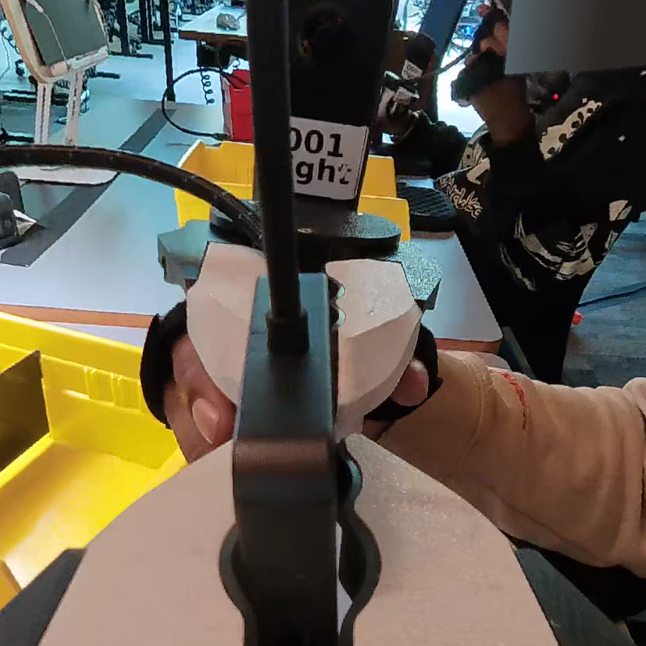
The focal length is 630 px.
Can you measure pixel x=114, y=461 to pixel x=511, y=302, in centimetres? 76.5 centimetres.
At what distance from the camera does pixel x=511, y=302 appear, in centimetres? 108.6 centimetres.
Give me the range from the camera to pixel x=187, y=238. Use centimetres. 22.7 centimetres.
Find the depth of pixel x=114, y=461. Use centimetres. 50.3 centimetres.
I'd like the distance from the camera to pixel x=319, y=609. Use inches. 3.3 inches.
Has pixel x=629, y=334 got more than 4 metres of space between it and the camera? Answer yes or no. No.
